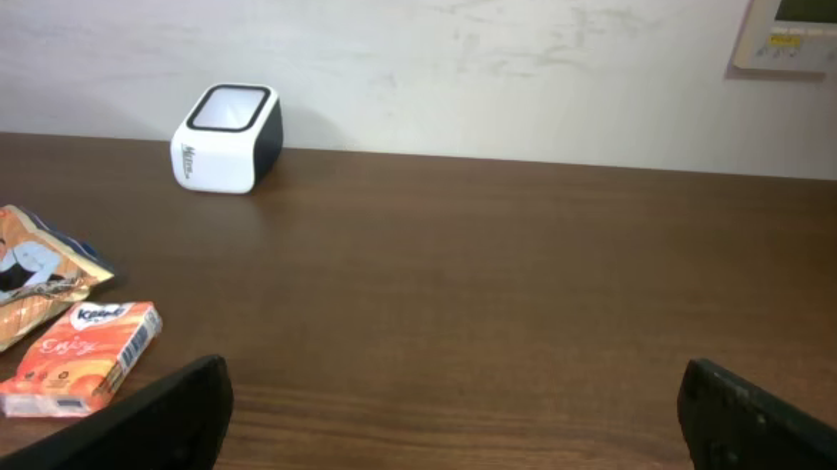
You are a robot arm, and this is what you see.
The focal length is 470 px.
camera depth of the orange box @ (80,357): 26.8 cm.
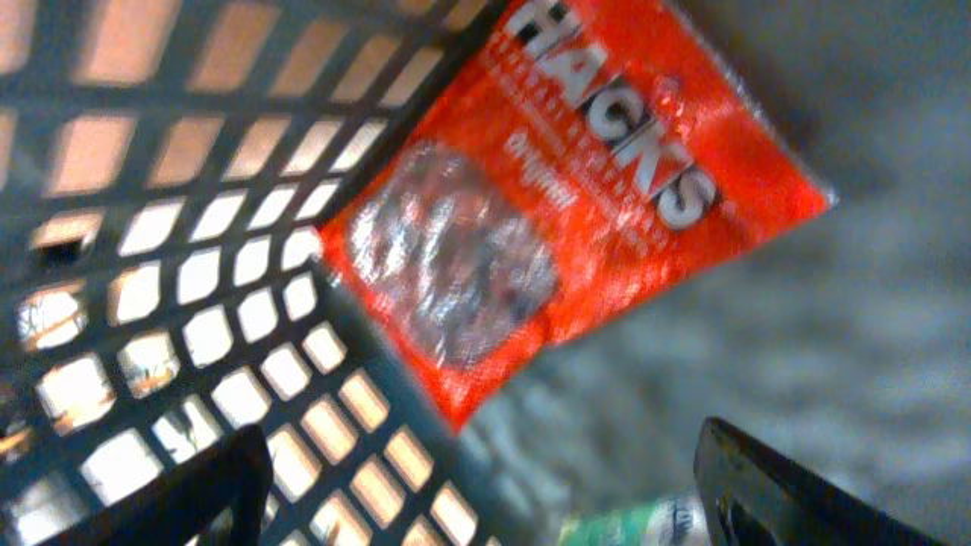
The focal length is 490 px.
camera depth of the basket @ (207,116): 13.0 cm.
